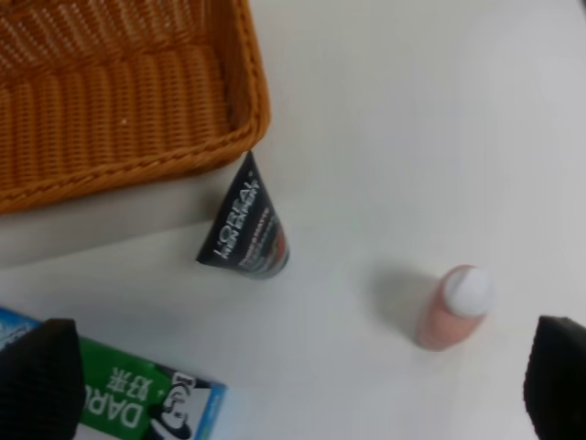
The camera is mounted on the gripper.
The camera sees the tube at pixel 244,230 at a depth of 36 centimeters.
Relative to the camera, point 37,45 sits at a depth of 49 centimeters.
The depth of point 77,293 is 46 centimeters.
Out of point 188,66 and point 420,338, the one further from the camera is point 188,66.
In this image, the depth of point 494,150 is roughly 45 centimeters.
From the viewpoint of this photo, point 312,133 is 48 centimeters away.
